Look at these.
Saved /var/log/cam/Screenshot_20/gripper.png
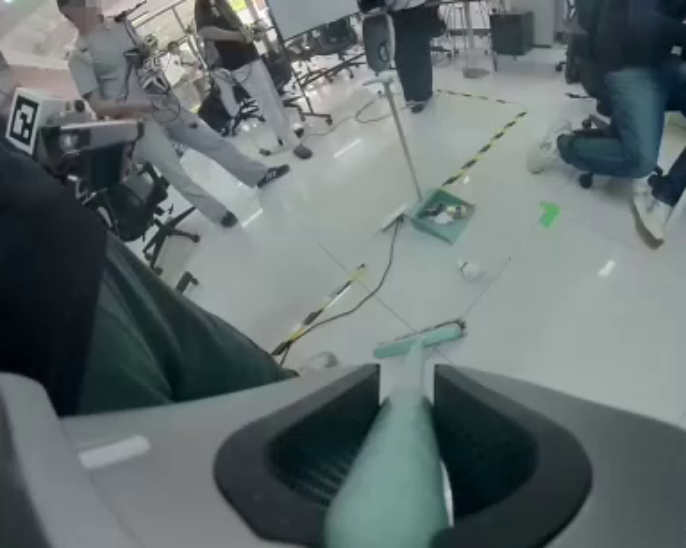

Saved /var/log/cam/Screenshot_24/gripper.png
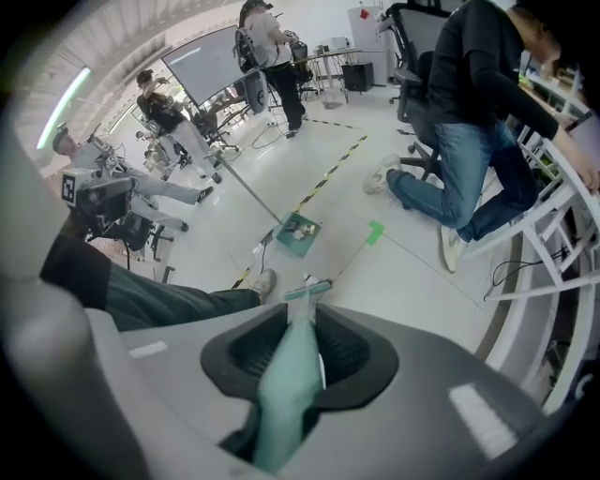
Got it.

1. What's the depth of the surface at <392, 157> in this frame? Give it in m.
That's 0.67 meters.
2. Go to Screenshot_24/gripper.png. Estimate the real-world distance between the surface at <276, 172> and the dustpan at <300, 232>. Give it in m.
0.73 meters or so.
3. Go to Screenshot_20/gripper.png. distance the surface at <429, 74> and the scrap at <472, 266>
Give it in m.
Looks like 1.83 meters.
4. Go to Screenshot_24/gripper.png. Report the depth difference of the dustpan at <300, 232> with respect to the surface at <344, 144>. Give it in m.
Estimated -0.24 meters.
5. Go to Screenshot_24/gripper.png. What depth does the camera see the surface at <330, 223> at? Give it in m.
It's roughly 0.91 meters from the lens.
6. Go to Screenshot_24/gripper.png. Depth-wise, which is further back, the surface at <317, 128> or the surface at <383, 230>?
I think the surface at <317, 128>.
